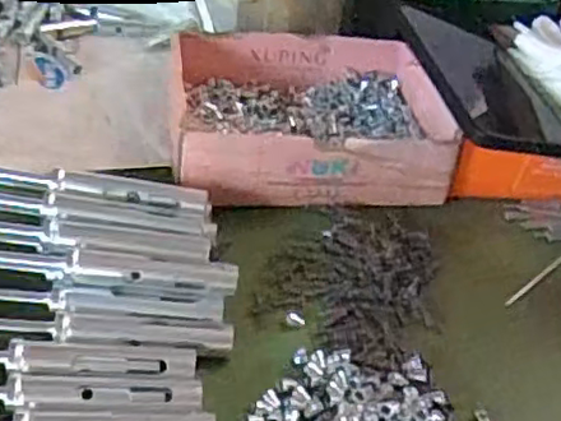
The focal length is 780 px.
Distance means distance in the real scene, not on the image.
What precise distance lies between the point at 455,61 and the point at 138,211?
237mm

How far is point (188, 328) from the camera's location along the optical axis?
39.5 centimetres

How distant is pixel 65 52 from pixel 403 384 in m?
0.364

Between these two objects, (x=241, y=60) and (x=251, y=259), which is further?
(x=241, y=60)

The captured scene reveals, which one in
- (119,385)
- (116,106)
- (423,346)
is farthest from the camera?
(116,106)

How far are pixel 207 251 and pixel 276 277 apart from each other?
0.044m

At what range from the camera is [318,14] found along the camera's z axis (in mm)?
589

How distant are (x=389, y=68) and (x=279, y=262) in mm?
202

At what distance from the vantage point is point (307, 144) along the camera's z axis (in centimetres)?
45.6

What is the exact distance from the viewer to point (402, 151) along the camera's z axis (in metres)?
0.468

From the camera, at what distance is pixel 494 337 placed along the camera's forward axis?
42.9cm

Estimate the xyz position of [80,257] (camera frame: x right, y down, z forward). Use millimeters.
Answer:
(-103, 24, 403)

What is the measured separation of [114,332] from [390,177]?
19.3 cm

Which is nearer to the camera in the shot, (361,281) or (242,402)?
(242,402)

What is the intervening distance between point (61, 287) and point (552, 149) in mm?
296

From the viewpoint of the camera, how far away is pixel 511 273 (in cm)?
46.6

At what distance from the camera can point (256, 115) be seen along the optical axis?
1.782ft

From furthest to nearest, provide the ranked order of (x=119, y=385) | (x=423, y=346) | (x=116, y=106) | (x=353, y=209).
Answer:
1. (x=116, y=106)
2. (x=353, y=209)
3. (x=423, y=346)
4. (x=119, y=385)

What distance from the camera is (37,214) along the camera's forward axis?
16.79 inches

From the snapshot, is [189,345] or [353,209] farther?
[353,209]

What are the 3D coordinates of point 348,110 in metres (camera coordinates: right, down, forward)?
(0.049, -0.071, 0.554)

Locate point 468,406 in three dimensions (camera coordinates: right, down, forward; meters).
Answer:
(0.096, 0.100, 0.393)

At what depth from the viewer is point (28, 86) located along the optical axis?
55.9cm
